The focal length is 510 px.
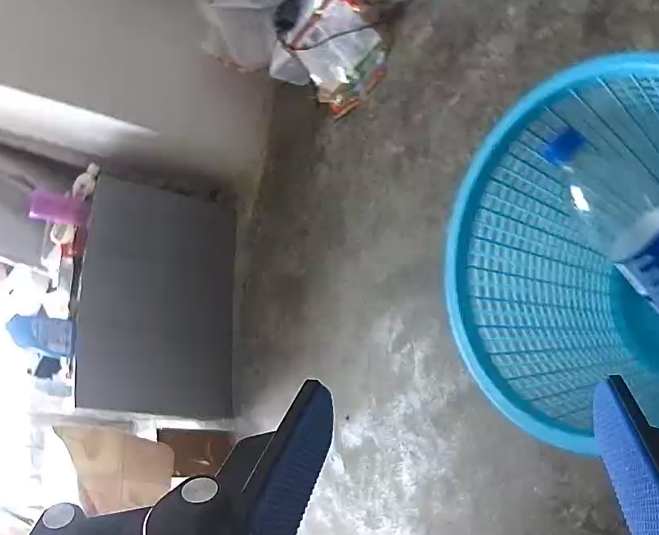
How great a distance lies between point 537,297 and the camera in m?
0.39

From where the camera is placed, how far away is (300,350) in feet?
3.19

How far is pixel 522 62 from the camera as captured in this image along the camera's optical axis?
0.62 metres

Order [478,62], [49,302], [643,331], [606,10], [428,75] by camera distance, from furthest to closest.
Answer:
[49,302], [428,75], [478,62], [606,10], [643,331]

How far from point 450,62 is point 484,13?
0.10 metres

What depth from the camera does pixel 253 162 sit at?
1.32 meters

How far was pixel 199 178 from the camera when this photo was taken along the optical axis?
137.3 centimetres

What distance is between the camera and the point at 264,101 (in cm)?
131.6

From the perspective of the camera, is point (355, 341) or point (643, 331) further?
point (355, 341)

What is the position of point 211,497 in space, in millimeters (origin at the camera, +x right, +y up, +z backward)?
(-21, -36, -73)

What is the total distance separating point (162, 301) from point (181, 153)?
37.8 cm

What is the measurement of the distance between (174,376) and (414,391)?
69.1 centimetres

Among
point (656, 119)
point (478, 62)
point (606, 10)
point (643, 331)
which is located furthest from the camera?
point (478, 62)

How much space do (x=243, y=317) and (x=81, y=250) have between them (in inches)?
17.81

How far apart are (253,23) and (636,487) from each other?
129.6 cm

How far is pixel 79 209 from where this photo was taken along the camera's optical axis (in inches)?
45.96

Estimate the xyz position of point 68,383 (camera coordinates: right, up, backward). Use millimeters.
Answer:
(-665, -274, -1108)

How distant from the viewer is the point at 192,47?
3.990ft

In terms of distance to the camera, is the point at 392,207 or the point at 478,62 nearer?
the point at 478,62

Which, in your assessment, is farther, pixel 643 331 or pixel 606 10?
pixel 606 10

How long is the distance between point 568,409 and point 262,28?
3.830ft

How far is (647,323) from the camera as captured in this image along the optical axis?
15.36 inches

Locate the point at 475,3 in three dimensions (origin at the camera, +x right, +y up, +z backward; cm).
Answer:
(21.8, 44.0, -72.5)
